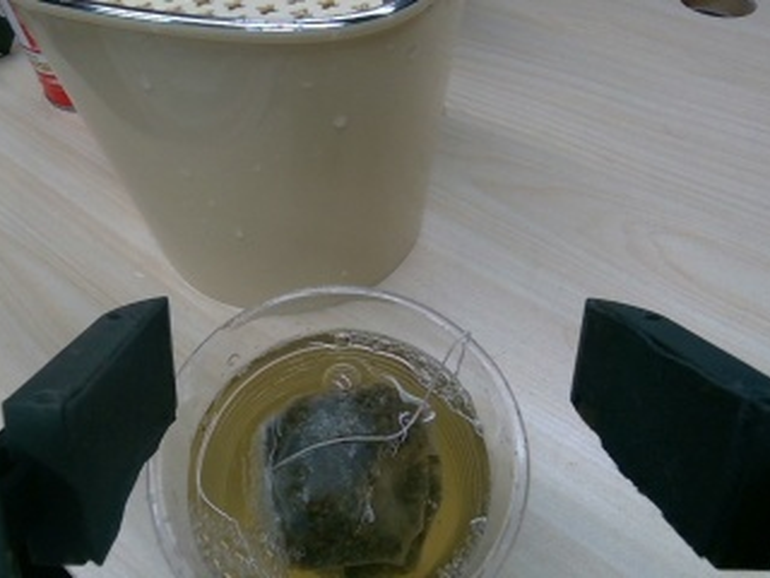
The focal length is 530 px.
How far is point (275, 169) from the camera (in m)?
0.162
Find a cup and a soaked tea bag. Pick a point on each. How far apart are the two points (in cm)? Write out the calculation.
Cup: at (328, 343), depth: about 12.5 cm
Soaked tea bag: at (354, 463), depth: about 10.9 cm
Difference in the image plane: about 2.4 cm
Depth difference = 12.5 - 10.9 = 1.6 cm
Straight-line distance = sqrt(difference in the image plane^2 + depth difference^2) = sqrt(2.4^2 + 1.6^2) = 2.9 cm
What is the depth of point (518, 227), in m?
0.253
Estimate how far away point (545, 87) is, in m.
0.322
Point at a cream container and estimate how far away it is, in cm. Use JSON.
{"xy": [258, 102], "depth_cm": 14.1}
